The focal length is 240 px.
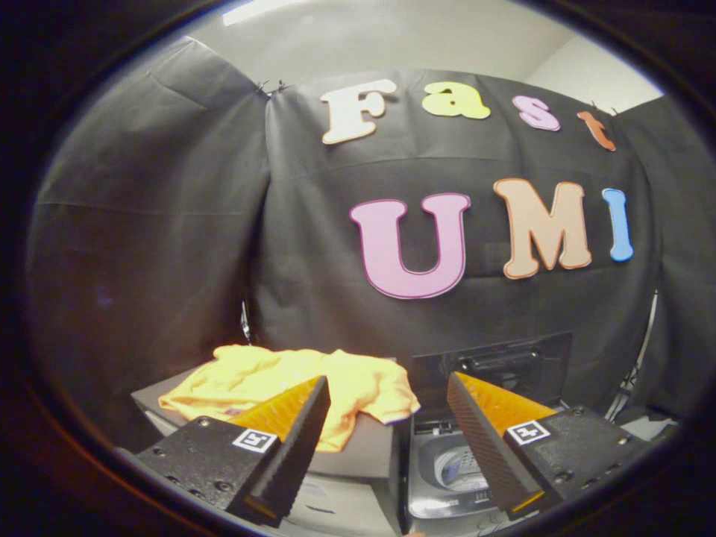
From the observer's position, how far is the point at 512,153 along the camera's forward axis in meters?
0.580

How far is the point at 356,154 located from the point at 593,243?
0.852 m

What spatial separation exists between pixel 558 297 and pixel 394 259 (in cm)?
53.1

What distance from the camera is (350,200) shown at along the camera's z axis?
0.683 m

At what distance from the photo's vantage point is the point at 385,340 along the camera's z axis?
0.657 m

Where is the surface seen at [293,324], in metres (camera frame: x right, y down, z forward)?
(-0.201, 0.194, 0.714)

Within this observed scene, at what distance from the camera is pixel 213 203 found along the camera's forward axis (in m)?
0.667

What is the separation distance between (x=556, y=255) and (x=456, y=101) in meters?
0.688

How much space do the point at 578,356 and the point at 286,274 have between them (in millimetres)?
1045

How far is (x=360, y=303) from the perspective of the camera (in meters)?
0.672

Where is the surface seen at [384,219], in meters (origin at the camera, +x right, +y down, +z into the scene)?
(0.070, -0.154, 0.656)

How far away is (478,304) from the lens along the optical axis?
606 millimetres

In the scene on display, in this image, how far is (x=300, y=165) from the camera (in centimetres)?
73.5

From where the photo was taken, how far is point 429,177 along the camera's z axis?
632mm
